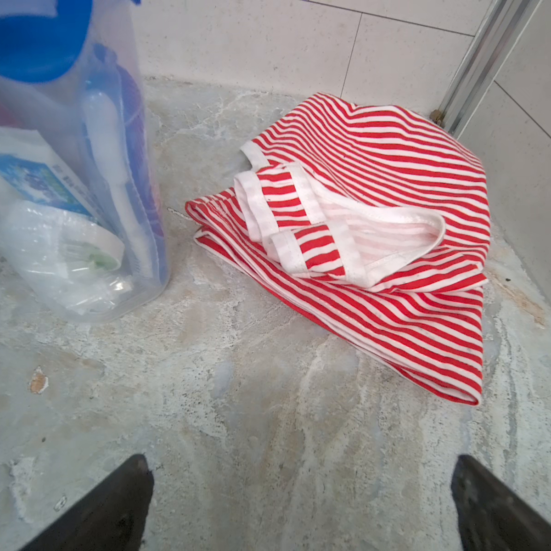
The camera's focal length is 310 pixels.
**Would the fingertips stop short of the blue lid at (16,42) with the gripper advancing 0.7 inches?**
yes

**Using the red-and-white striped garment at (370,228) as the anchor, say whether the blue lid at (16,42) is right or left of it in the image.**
left

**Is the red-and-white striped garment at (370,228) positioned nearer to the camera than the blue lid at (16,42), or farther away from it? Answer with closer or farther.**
farther

